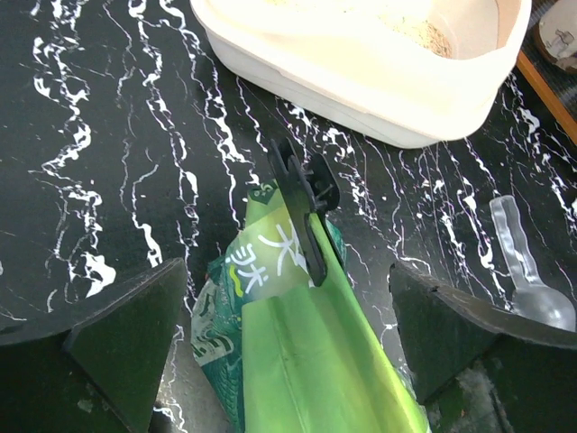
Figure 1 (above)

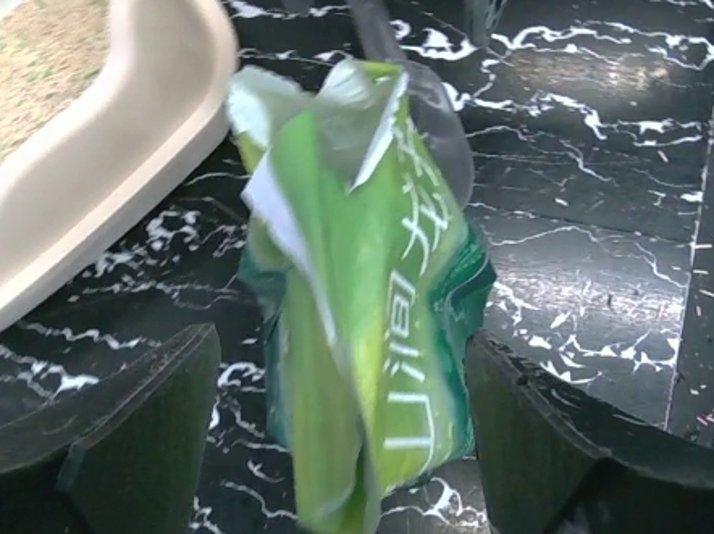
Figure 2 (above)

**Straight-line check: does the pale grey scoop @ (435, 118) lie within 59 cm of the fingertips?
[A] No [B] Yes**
B

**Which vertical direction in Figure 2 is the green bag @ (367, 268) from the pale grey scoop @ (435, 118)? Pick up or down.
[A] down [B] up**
A

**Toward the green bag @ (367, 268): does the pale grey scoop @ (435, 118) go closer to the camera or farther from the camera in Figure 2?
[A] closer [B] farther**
A

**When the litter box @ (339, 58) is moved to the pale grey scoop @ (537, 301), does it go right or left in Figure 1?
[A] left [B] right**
B

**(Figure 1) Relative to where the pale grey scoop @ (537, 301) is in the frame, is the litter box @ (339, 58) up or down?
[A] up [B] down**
A

